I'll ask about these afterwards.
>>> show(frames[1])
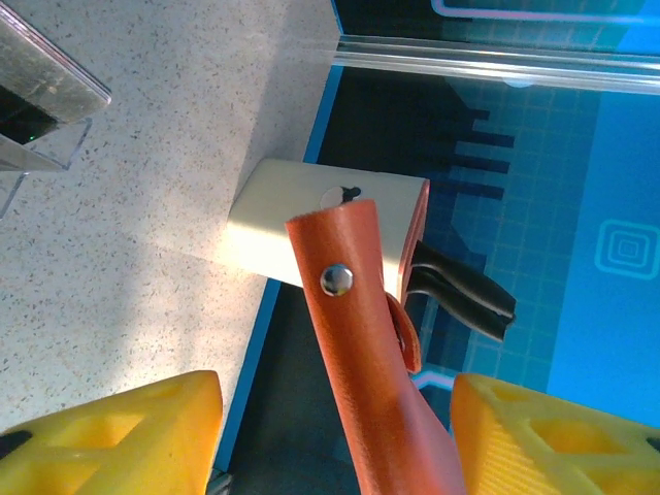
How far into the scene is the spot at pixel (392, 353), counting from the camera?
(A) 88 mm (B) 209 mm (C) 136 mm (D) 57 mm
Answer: (A) 88 mm
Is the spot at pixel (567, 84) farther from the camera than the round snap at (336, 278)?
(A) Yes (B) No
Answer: (A) Yes
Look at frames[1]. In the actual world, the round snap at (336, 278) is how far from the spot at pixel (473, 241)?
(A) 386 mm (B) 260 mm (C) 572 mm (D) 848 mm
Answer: (C) 572 mm
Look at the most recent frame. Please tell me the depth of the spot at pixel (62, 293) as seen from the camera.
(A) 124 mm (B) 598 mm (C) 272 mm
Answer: (C) 272 mm
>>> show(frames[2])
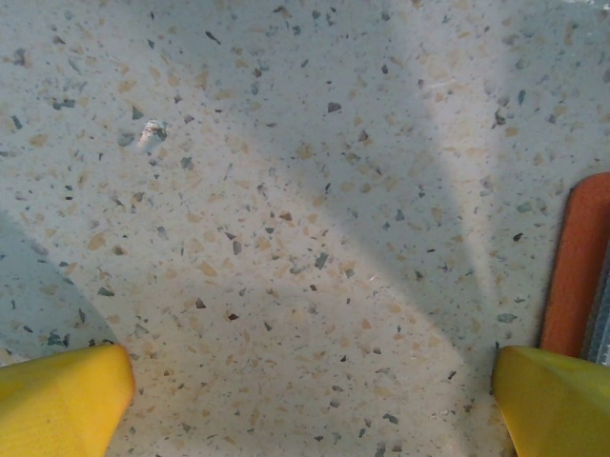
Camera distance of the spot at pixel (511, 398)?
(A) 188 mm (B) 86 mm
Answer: (B) 86 mm
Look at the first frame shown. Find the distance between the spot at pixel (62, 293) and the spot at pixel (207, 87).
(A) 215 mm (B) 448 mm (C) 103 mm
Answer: (A) 215 mm
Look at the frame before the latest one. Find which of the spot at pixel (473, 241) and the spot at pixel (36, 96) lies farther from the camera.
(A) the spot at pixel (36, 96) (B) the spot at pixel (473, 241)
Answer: (B) the spot at pixel (473, 241)
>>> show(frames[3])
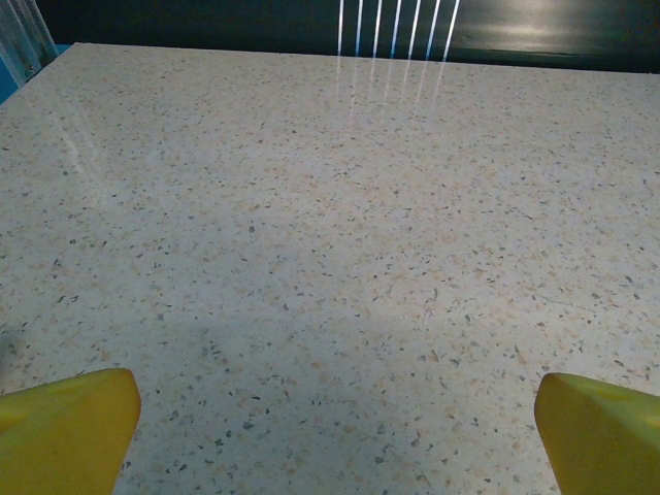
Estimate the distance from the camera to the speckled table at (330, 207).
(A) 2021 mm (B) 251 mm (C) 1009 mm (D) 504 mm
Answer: (B) 251 mm
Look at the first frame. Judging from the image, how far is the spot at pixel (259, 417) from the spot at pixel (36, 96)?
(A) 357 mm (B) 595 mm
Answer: (B) 595 mm
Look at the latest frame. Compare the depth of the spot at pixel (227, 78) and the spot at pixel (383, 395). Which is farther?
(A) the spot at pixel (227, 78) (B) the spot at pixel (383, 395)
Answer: (A) the spot at pixel (227, 78)
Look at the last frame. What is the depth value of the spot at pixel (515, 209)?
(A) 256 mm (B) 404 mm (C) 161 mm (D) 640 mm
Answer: (A) 256 mm
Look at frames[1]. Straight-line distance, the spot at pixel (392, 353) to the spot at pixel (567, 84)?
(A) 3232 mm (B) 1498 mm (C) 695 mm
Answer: (C) 695 mm
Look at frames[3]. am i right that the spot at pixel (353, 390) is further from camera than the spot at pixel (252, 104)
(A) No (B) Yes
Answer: (A) No
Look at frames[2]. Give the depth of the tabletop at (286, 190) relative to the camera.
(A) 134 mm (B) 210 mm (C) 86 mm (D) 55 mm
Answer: (C) 86 mm
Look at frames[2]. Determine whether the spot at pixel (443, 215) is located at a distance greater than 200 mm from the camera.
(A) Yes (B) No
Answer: (B) No
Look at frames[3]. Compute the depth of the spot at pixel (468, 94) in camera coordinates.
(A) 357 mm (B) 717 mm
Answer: (A) 357 mm
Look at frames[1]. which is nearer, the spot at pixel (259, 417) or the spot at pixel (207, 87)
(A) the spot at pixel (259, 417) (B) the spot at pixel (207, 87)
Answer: (B) the spot at pixel (207, 87)
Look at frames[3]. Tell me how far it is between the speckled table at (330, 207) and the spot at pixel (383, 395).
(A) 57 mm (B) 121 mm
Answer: (B) 121 mm
